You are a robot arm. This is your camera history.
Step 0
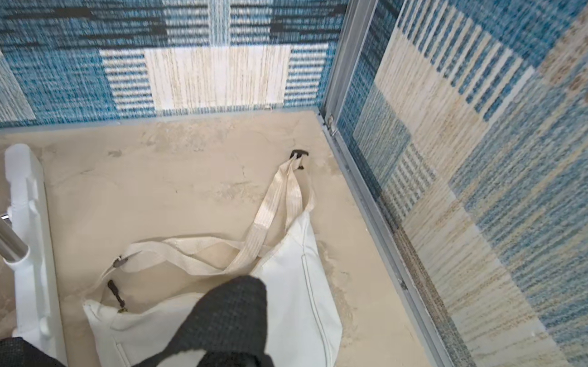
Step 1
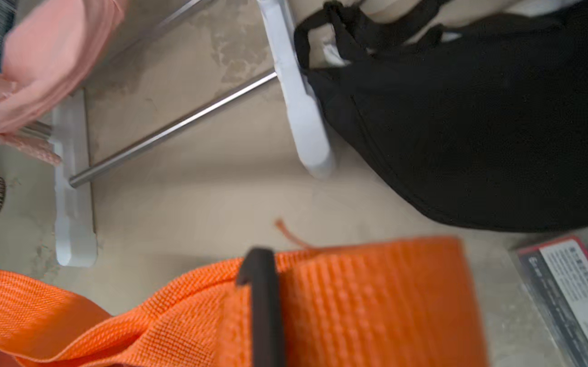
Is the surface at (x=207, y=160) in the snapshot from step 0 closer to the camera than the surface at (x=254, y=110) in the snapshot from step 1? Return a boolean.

false

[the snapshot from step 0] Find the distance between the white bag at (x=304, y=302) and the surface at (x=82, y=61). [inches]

19.5

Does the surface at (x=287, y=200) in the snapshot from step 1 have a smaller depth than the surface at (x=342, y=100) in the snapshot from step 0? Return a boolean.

true

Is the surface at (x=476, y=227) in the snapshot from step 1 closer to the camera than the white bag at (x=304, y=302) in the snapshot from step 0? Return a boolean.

true

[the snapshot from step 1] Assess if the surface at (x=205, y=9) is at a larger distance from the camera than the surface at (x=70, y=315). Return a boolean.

true

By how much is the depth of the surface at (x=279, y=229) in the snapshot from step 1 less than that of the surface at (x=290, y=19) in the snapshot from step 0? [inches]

7.1

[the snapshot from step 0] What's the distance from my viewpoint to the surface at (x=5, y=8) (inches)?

15.5

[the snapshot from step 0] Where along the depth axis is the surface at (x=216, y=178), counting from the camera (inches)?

18.9

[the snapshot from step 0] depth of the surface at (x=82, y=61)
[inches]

18.6

